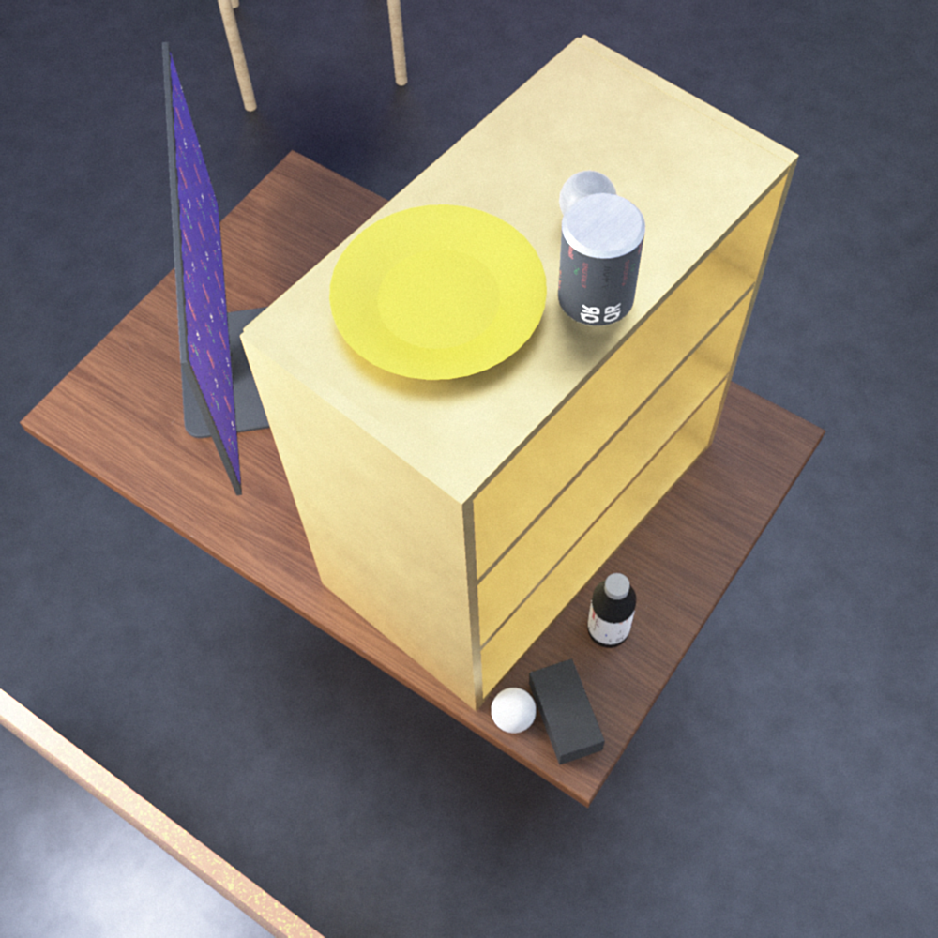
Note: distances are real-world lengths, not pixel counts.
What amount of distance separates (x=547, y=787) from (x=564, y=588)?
64.6 centimetres

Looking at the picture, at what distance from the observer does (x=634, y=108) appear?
4.195ft

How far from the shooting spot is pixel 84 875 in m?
2.09

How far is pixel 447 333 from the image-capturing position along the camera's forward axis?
3.735 ft

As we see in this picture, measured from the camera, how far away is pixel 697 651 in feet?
7.41

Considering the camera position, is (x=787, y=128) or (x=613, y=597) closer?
(x=613, y=597)

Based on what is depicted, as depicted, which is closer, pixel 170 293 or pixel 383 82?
pixel 170 293

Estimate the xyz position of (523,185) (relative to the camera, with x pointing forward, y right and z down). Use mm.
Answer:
(1231, 56, -291)

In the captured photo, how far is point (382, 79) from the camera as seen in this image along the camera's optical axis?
3005 millimetres

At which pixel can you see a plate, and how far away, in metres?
(438, 292), 1.162 metres

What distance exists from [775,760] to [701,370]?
90.6cm

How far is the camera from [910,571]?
2.32 metres

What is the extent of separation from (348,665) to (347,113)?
56.05 inches

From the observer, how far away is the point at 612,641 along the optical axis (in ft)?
5.21

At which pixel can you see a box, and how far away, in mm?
[566, 711], 1525 mm

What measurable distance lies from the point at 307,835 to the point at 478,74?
6.188 feet

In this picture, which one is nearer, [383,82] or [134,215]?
[134,215]

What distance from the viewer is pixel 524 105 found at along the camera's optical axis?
4.215ft

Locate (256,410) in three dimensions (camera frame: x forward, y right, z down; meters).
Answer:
(1.796, -0.318, -0.088)
